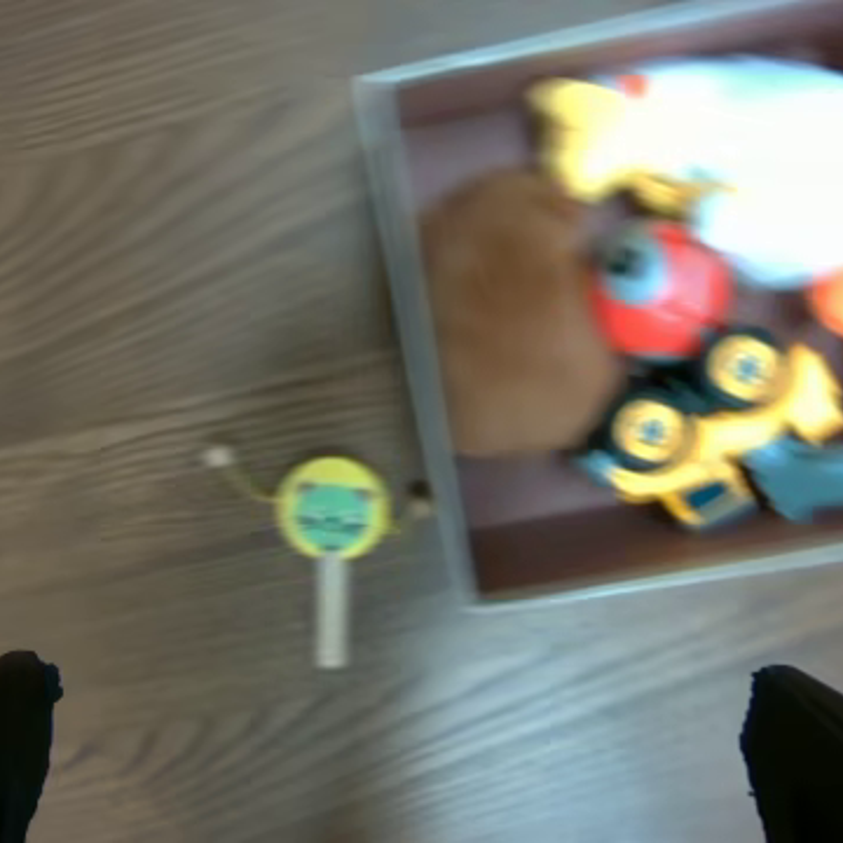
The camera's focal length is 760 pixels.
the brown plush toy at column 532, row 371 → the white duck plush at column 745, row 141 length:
11.6 cm
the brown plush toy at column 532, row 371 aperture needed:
5.6 cm
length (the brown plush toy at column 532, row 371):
10.7 cm
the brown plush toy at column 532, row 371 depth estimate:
27.5 cm
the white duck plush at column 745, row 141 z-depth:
27.8 cm
